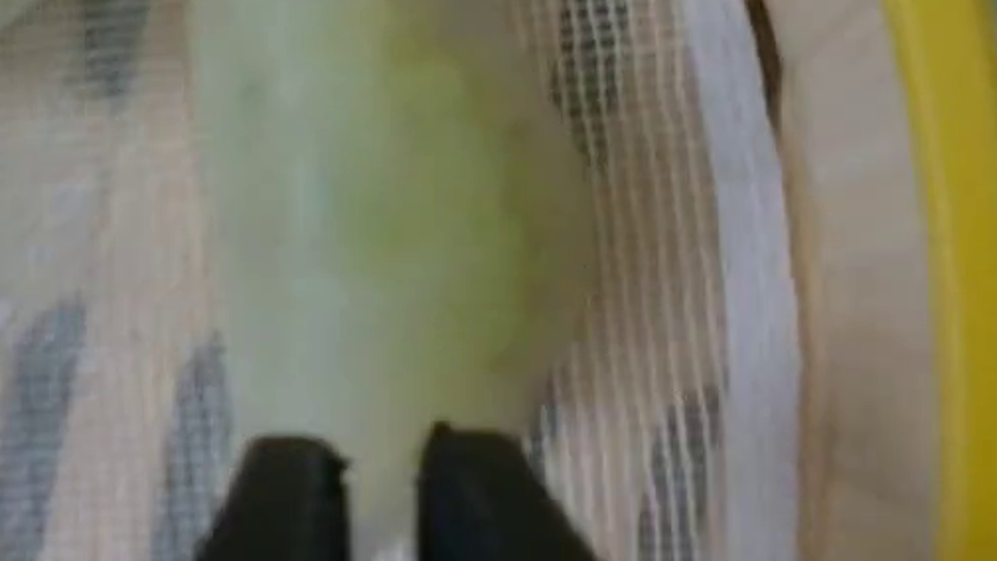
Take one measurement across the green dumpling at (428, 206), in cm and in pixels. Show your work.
Physical span ≈ 2.9 cm
Edge pixels: (210, 235), (583, 186)
Span in pixels = √((583 - 210)² + (235 - 186)²) = 376 px
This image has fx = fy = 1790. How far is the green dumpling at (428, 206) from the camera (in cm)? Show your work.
Distance from the camera = focal length · physical span / span in pixels = 1790 · 2.9 / 376 = 13.8 cm
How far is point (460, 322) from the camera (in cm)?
13.2
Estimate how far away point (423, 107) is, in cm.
13.2
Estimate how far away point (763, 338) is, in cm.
13.6
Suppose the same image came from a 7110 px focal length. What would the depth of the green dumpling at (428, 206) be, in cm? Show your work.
Distance from the camera = focal length · physical span / span in pixels = 7110 · 2.9 / 376 = 54.8 cm
